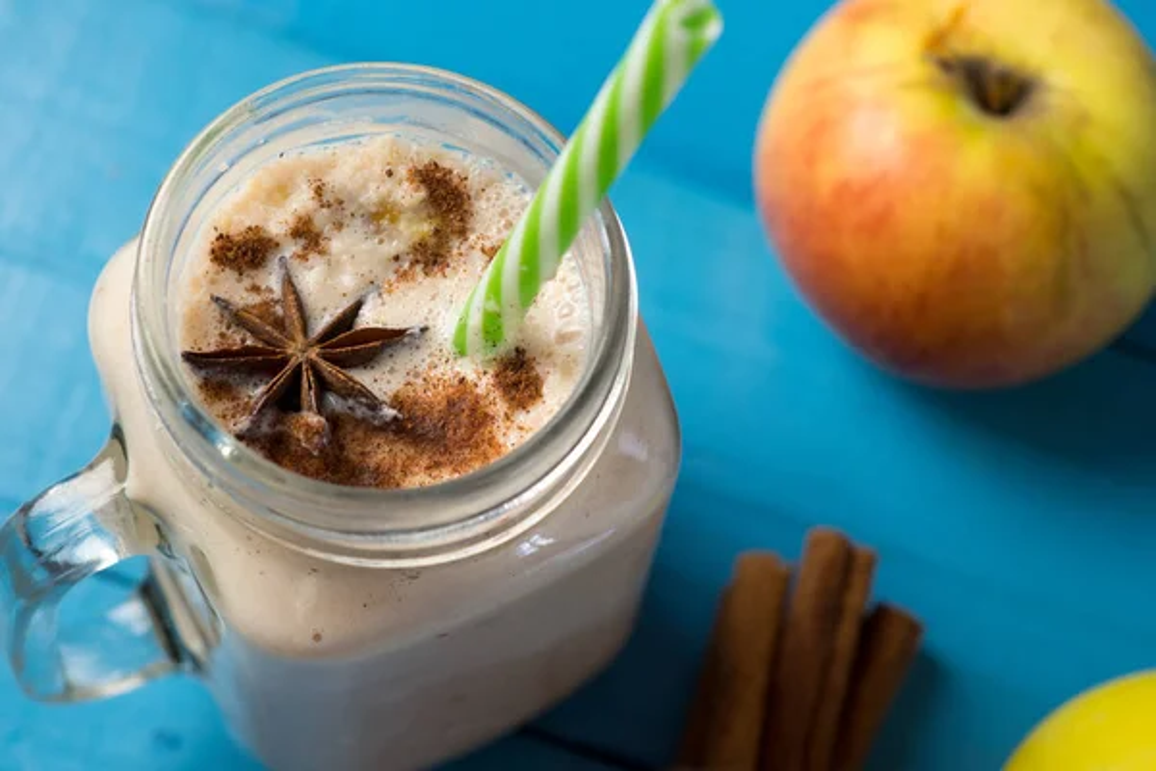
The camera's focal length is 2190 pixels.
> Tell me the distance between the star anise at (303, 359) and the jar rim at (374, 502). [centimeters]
approximately 3.5 centimeters
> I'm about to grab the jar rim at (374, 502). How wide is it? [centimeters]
approximately 6.3 centimeters
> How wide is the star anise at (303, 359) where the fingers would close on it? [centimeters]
approximately 3.4 centimeters
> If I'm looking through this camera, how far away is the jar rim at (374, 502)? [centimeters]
approximately 27.7 centimeters
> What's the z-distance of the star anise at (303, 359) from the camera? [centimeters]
approximately 30.4 centimeters
